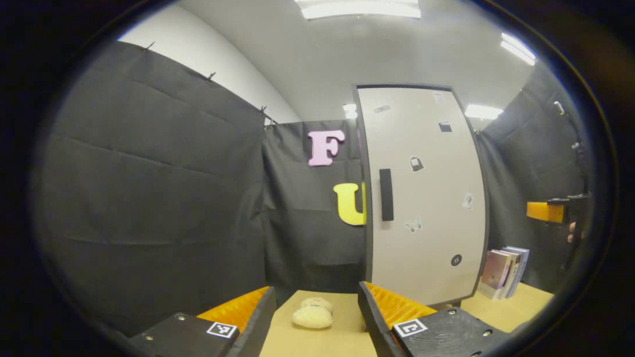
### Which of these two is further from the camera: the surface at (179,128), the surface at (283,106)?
The surface at (283,106).

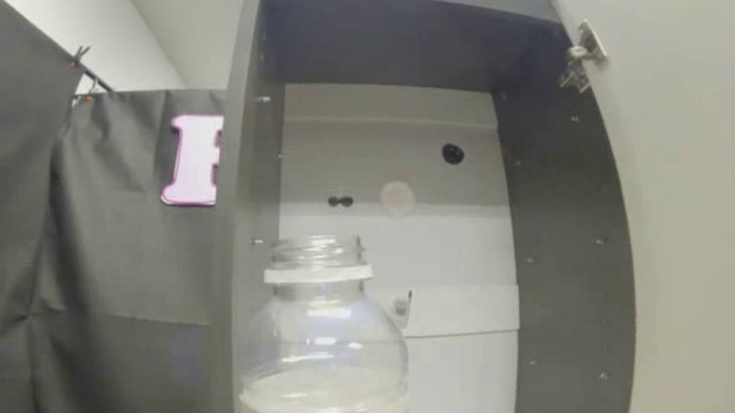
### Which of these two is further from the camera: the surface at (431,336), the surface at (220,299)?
The surface at (431,336).

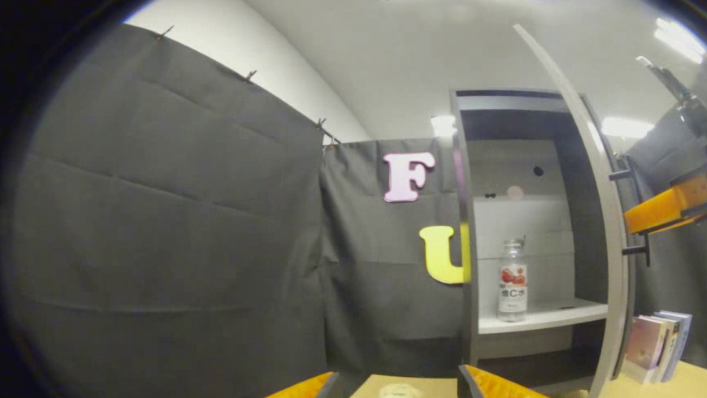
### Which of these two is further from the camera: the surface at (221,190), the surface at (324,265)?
The surface at (324,265).

